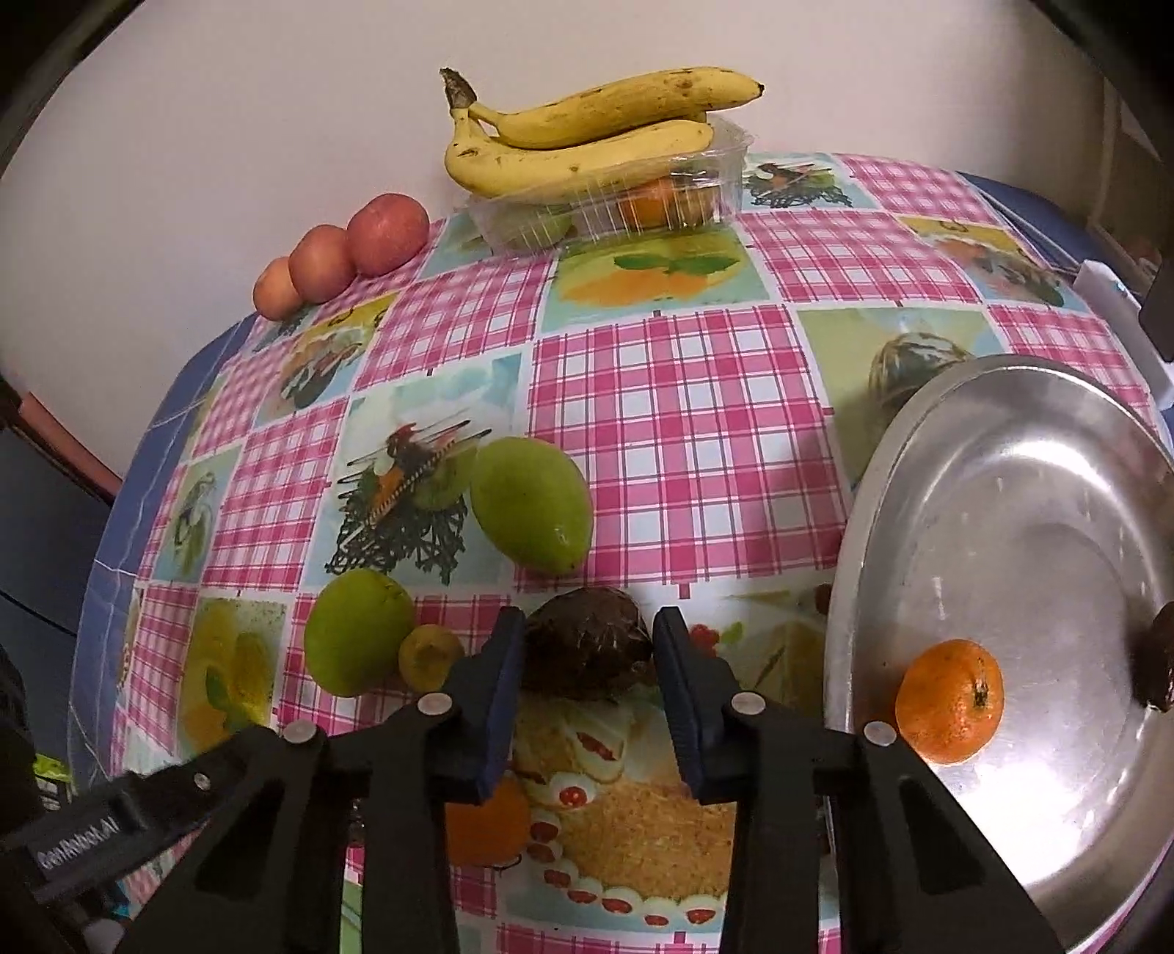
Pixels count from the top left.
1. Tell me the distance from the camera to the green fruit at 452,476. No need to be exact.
The camera is 20cm from the green fruit at 452,476.
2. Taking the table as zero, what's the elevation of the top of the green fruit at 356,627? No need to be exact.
Its top is 4cm up.
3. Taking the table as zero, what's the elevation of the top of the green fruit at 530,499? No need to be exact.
Its top is 3cm up.
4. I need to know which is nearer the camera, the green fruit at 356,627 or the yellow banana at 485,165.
The green fruit is nearer the lens.
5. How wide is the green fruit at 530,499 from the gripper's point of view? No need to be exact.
My estimate is 4cm.
